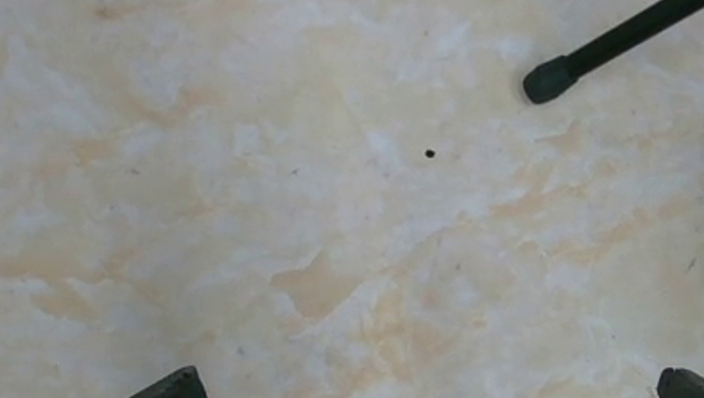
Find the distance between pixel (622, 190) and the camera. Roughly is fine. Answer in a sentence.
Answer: The camera is separated from pixel (622, 190) by 39 centimetres.
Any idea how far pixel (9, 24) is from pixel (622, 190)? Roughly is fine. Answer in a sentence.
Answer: The actual distance between pixel (9, 24) and pixel (622, 190) is close to 31 centimetres.
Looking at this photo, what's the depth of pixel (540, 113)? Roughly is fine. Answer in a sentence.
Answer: Pixel (540, 113) is at a depth of 40 centimetres.
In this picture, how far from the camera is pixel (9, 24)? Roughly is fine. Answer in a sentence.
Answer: The distance from the camera to pixel (9, 24) is 40 centimetres.
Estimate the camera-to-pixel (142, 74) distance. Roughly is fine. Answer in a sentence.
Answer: The range from the camera to pixel (142, 74) is 39 centimetres.
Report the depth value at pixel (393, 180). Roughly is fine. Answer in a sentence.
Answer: Pixel (393, 180) is at a depth of 39 centimetres.
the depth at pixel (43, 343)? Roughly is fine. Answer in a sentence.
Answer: The z-distance from the camera to pixel (43, 343) is 35 centimetres.
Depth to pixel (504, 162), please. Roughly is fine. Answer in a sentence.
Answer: From where the picture was taken, pixel (504, 162) is about 39 centimetres away.
